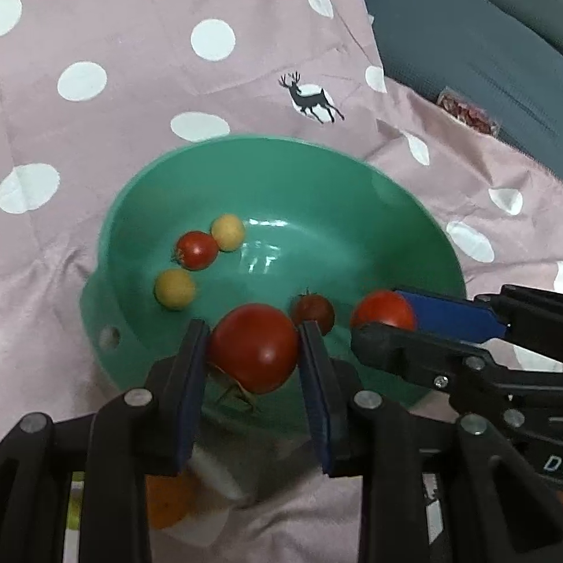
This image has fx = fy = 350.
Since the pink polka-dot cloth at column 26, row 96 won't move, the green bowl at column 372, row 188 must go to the left in the image to meet it.
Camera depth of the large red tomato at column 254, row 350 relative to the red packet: closer.
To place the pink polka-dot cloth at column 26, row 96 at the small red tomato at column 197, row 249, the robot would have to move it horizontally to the right in the image.
